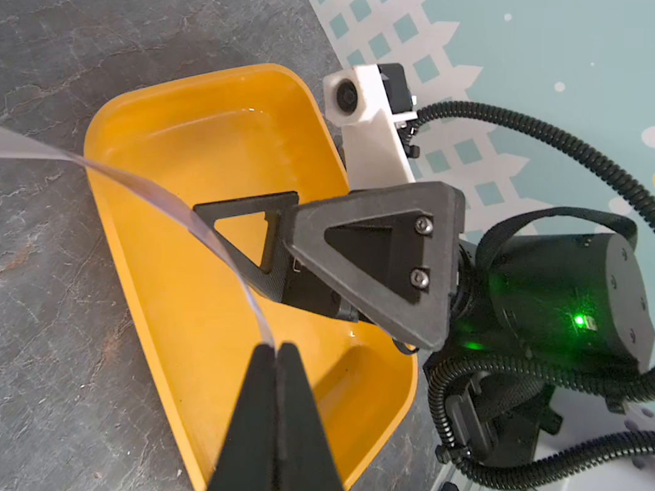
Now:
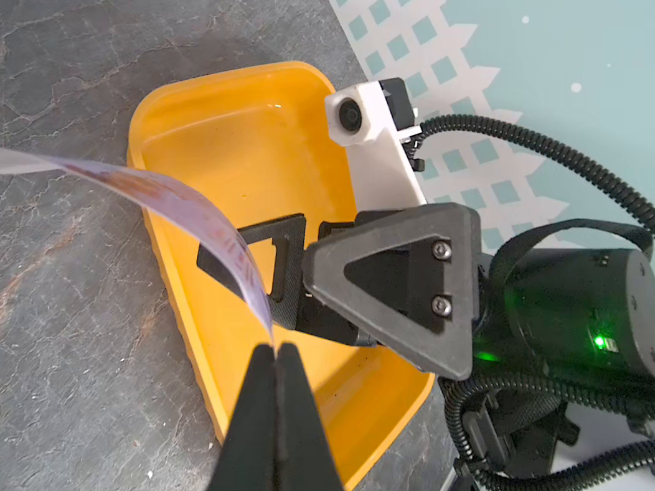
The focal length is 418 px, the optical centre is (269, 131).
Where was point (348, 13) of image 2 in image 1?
[329, 10]
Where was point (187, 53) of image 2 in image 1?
[156, 56]
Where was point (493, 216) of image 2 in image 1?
[476, 217]
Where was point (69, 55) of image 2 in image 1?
[25, 61]
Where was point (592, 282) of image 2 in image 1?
moved
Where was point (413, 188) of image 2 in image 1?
moved
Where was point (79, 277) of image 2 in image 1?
[34, 300]
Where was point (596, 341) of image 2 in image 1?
moved
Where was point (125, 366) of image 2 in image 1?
[85, 393]
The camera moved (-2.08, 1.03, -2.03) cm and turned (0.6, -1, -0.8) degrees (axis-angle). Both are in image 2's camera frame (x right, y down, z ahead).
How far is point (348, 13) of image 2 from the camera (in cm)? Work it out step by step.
Match in image 1: (329, 10)
Lens distortion: small, but non-square pixels can throw off triangulation
Depth by eye: about 68.3 cm
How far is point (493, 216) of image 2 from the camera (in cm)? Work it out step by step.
Match in image 1: (476, 217)
Lens distortion: small
With the camera's turn undone = (476, 217) rotated by (-0.6, 1, 0.8) degrees = (484, 225)
Disparity in x = 484 - 493 = -9 px, too small to triangulate
Depth by eye: about 60.7 cm
